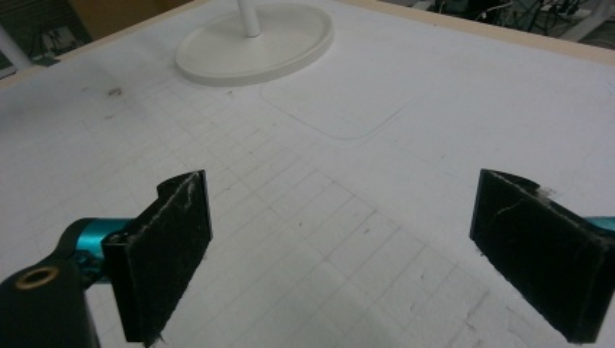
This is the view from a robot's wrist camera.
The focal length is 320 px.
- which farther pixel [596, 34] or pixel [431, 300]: pixel [596, 34]
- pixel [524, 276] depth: 73 mm
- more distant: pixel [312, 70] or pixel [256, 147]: pixel [312, 70]
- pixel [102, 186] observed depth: 269 mm
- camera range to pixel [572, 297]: 62 mm
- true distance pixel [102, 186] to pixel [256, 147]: 136 mm
